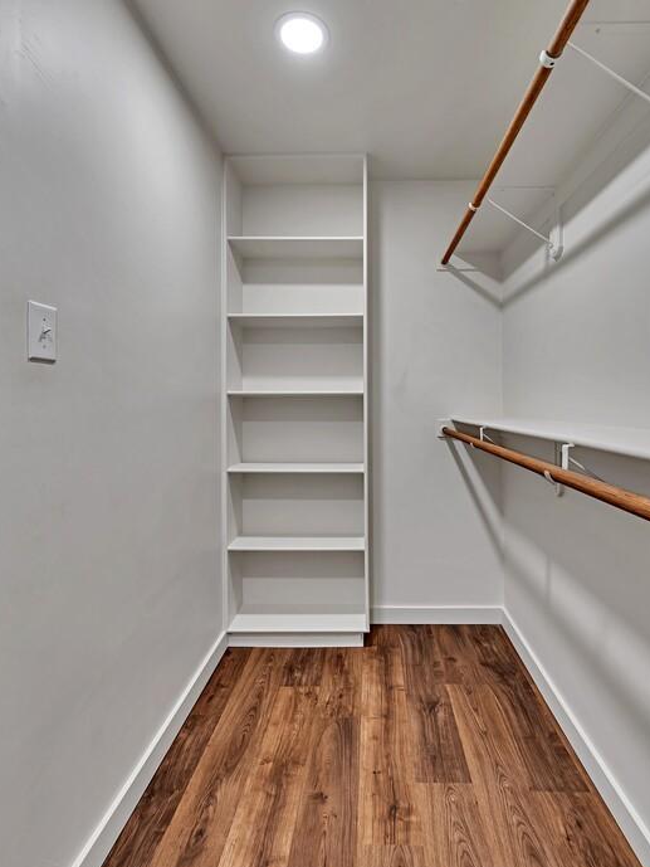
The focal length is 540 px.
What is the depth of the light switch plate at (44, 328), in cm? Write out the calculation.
Endpoints: (42, 303), (42, 363)
True size ≈ 11.7 cm
Size in pixels = 363 − 303 = 60 px
Distance = focal length × true size ÷ size in pixels = 540 × 11.7 ÷ 60 = 105.3 cm
